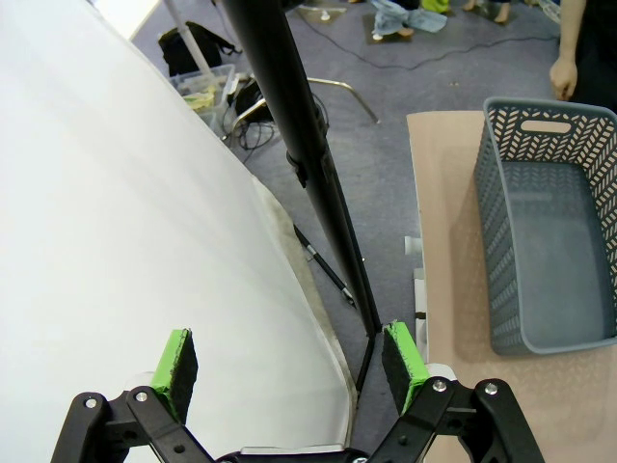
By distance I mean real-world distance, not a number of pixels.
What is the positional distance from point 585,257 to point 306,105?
449mm

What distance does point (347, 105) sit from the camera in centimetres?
170.5

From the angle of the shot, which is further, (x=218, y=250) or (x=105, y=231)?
(x=218, y=250)

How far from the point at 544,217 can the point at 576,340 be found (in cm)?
18.0

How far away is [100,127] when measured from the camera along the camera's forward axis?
0.49 meters

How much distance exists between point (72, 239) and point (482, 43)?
7.384 ft

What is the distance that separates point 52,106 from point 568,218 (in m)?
0.75

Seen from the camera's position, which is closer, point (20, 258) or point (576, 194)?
point (20, 258)

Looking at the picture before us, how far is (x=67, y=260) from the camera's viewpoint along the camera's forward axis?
30.1 cm

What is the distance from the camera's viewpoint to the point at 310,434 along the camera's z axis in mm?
677

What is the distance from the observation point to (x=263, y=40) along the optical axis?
5.81 inches

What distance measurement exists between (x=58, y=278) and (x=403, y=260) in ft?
4.07

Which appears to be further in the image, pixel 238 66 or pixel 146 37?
pixel 146 37

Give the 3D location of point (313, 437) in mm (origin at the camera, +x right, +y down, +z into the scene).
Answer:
(25, 436, 681)

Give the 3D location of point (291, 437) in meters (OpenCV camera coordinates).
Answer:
(-0.020, 0.376, 0.587)

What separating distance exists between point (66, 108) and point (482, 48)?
212.6 cm

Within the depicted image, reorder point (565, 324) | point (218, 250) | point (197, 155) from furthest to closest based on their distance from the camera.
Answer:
point (197, 155), point (218, 250), point (565, 324)

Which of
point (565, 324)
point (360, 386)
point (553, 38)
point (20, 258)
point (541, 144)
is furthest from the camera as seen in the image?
point (553, 38)

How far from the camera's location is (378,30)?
71.11 inches

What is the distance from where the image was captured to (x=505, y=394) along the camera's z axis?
8.7 centimetres

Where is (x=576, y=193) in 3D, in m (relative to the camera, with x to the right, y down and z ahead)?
(0.416, -0.067, 0.413)

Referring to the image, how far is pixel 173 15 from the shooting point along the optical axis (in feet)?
4.89

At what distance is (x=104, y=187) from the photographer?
431 mm
